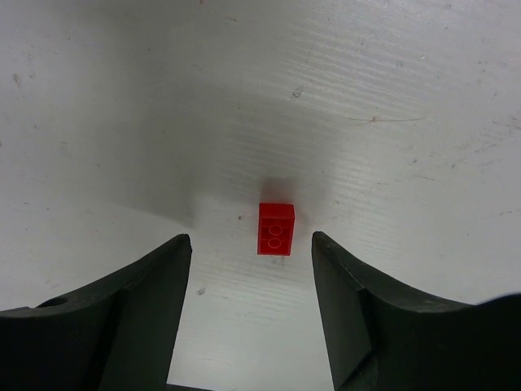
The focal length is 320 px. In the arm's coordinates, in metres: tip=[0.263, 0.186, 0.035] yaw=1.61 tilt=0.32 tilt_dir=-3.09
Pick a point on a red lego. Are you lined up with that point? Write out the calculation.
Red lego: pixel (275, 216)
Where the gripper would land: (251, 225)
Error right in the picture ≈ 0.012 m
Error up in the picture ≈ 0.014 m
Picture right, in the arm's axes = (cos(yaw), sin(yaw)) = (cos(1.61), sin(1.61)) = (-0.039, 0.999)
Picture up, in the arm's axes = (-sin(yaw), cos(yaw)) = (-0.999, -0.039)
Move = error right * picture right + error up * picture up = 0.012 * (-0.039, 0.999) + 0.014 * (-0.999, -0.039) = (-0.014, 0.011) m
Goal = tip + move = (0.263, 0.186) + (-0.014, 0.011) = (0.249, 0.197) m
Distance to move = sqrt((-0.014)^2 + 0.011^2) = 0.018 m
Lined up (within 0.02 m)? 0.018 < 0.02, so yes
